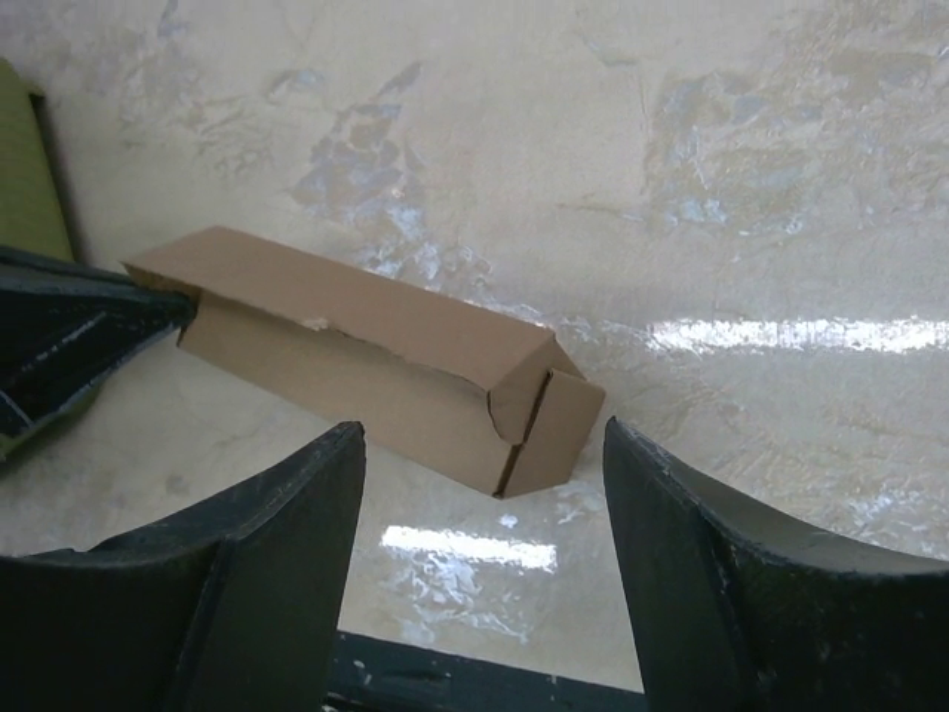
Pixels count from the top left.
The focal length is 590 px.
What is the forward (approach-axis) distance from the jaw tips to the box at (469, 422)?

Something like 3.8 centimeters.

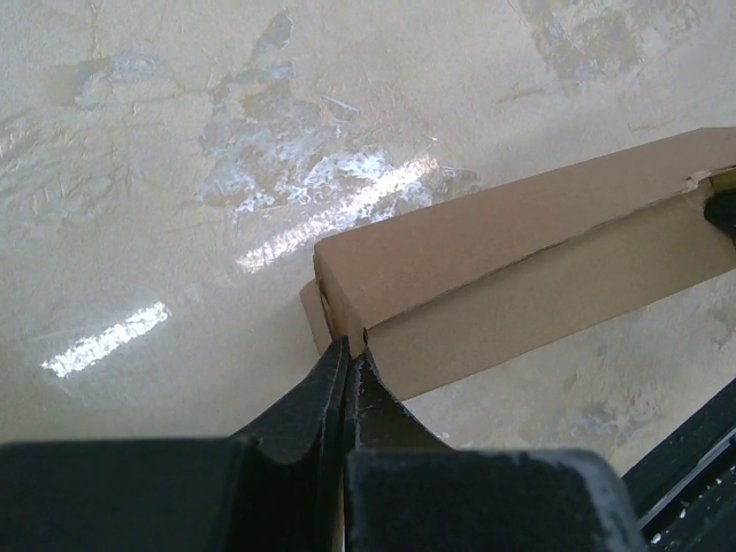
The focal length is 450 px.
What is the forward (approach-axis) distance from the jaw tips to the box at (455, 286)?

Something like 0.7 centimeters.

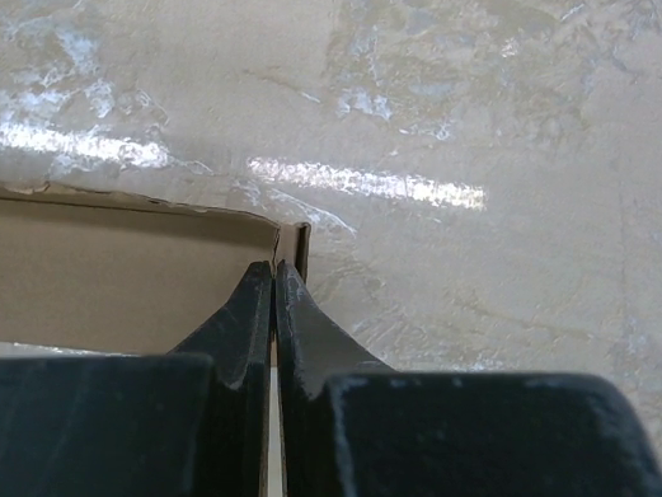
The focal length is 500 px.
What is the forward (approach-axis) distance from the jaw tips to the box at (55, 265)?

Something like 1.1 centimeters.

